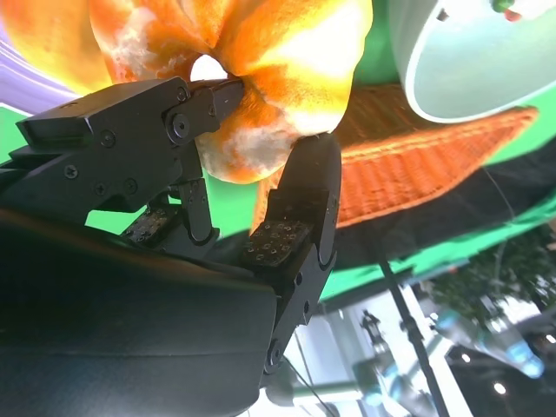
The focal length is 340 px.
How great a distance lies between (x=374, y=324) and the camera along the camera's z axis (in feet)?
4.53

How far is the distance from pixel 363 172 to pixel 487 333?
0.98 meters

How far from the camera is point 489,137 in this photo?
0.36m

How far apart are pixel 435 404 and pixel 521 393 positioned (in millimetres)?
4526

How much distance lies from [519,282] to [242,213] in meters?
3.79

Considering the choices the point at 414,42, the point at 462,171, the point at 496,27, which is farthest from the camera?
the point at 462,171

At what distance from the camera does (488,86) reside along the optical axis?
0.26 m

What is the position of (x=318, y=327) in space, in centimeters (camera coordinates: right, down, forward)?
(17.4, 58.2, 163.1)

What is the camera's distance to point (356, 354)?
1.50 m

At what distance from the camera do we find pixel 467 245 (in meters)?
1.09

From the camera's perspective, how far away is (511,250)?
10.999ft

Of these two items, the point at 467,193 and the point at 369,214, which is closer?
the point at 369,214

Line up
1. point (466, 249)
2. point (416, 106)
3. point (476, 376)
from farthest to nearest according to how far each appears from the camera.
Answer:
point (476, 376) → point (466, 249) → point (416, 106)

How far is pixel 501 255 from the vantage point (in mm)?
3362

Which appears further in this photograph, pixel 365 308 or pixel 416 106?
pixel 365 308

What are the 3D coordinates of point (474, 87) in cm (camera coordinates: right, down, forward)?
(15.0, -9.4, 26.1)

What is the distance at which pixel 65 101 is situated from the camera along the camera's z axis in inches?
8.65

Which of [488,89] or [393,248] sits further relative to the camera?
[393,248]

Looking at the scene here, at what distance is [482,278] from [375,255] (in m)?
3.02

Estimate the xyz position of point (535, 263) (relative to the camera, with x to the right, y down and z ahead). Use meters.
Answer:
(2.502, 0.554, 3.298)

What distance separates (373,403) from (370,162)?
45.03 inches

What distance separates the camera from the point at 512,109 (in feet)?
1.01

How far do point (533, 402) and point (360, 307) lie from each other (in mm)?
3936
